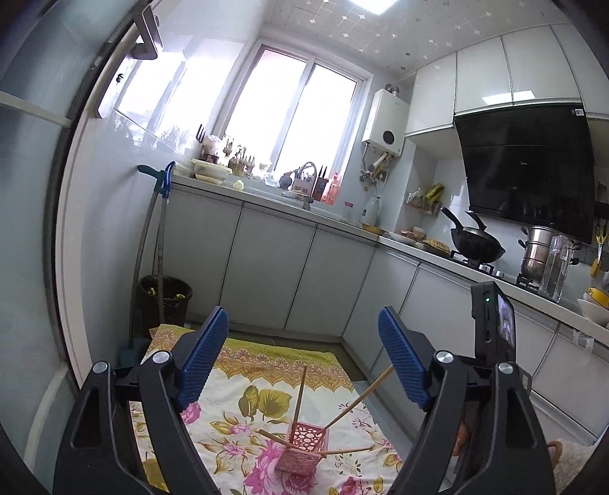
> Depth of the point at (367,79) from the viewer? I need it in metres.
1.737m.
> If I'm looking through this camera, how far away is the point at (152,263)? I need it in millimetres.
1026mm.
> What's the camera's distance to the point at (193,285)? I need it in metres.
1.131m.
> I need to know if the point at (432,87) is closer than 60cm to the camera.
No.
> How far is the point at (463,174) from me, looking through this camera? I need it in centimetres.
140.2cm.
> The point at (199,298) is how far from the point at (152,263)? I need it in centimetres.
31.8cm.
